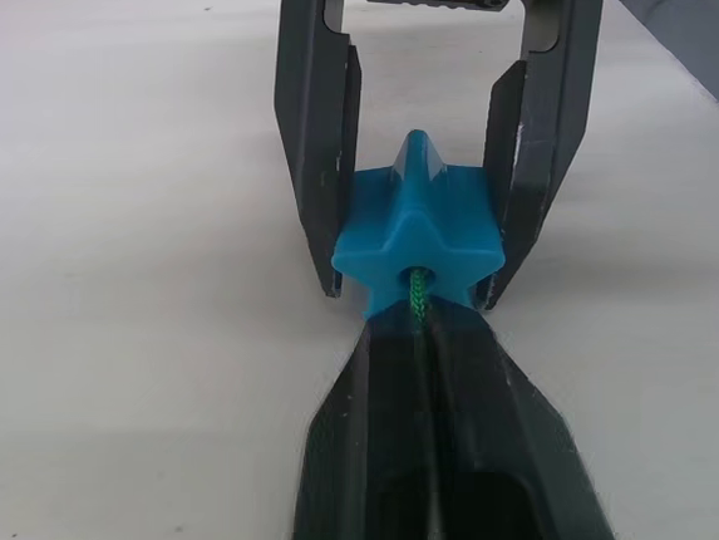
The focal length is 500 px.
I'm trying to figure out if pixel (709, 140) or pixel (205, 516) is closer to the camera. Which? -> It's pixel (205, 516).
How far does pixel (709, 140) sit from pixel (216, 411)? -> Approximately 159 mm.
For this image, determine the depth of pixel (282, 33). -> That's 91 mm.
